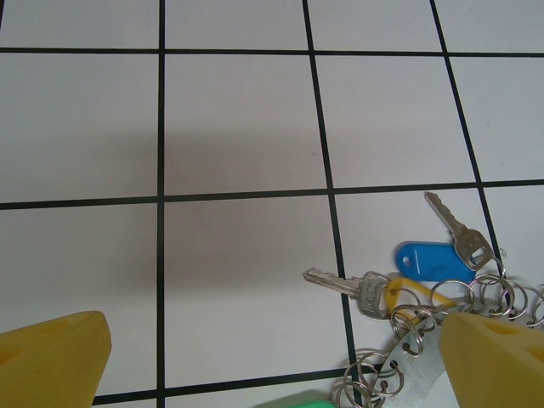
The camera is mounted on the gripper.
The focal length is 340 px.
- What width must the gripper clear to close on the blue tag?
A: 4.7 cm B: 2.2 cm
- B
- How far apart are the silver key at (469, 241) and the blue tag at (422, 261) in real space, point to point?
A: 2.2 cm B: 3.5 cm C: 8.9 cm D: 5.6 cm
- B
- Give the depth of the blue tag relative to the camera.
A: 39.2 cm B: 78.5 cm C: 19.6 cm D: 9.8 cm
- C
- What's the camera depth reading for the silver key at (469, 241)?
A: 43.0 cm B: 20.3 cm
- B
